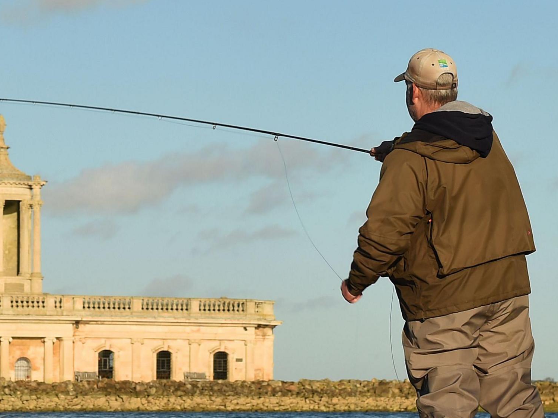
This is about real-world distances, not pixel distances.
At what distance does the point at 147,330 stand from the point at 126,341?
983 mm

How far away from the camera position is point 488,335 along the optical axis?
9.75m

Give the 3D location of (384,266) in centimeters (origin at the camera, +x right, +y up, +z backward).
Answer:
(64, -35, -942)

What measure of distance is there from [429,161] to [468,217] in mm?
418

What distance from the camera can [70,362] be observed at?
195 feet

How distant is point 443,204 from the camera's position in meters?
9.44

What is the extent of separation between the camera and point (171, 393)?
57.1m

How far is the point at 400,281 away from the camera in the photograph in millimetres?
9788

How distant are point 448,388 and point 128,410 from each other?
149 feet

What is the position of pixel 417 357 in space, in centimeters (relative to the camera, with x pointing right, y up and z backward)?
(87, -94, -980)

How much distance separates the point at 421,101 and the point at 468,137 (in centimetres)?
56

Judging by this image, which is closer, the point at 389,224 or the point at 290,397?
the point at 389,224

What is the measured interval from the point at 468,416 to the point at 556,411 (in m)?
45.9

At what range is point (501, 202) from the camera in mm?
9568

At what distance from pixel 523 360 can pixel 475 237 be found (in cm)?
100

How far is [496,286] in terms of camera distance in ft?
31.4

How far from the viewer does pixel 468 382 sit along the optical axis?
9839mm

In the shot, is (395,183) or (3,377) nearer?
(395,183)

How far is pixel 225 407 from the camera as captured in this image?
56444 millimetres

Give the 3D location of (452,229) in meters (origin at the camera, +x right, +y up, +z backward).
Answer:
(1.06, -0.13, -9.48)

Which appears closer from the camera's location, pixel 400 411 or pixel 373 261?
pixel 373 261
